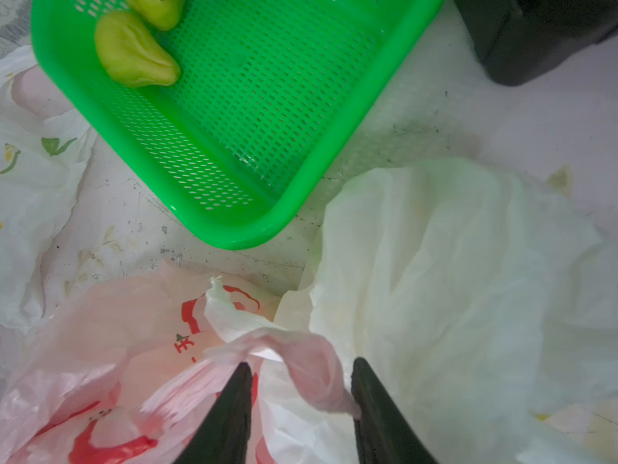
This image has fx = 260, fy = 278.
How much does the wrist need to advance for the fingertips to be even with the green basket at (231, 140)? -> It's 249 mm.
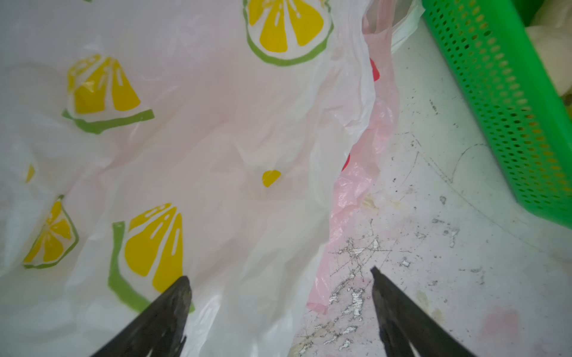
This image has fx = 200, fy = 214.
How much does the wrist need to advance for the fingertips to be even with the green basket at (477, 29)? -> It's 152 mm.
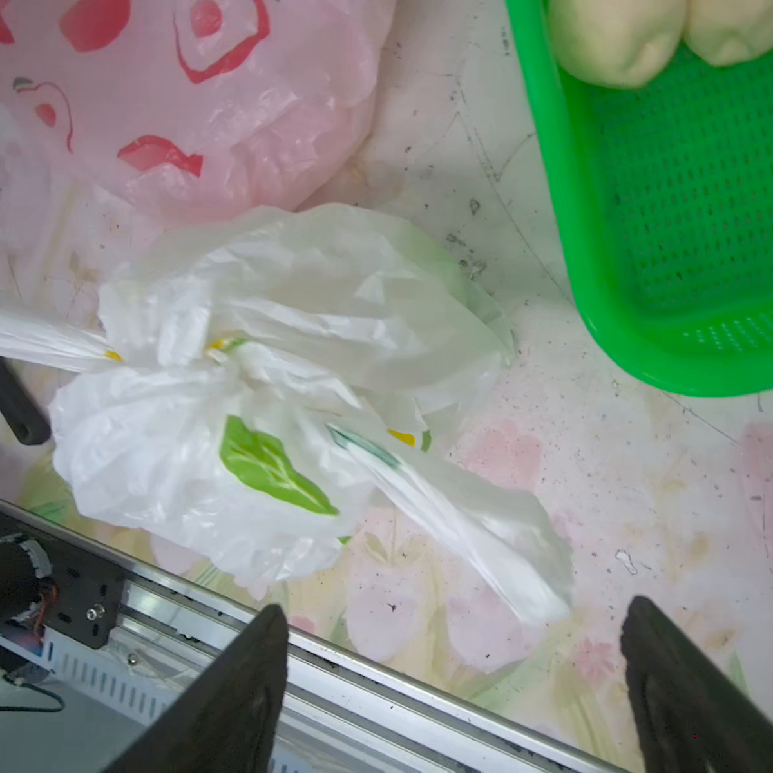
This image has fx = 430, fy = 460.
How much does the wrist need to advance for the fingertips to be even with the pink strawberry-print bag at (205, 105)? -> It's 239 mm.
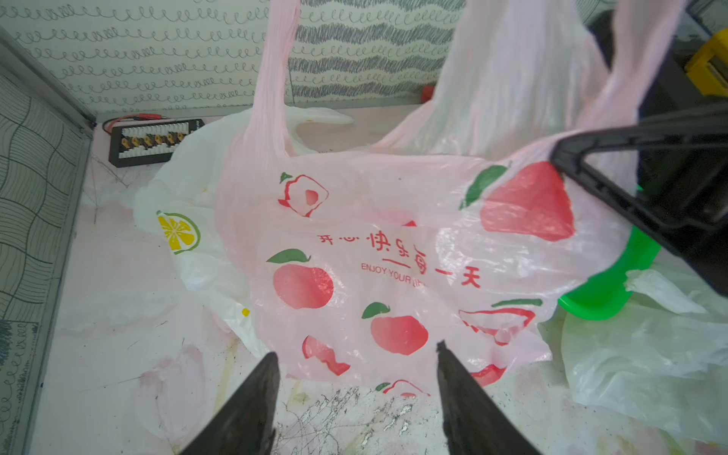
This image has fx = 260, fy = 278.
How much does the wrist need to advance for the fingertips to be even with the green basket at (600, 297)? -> It's 214 mm.
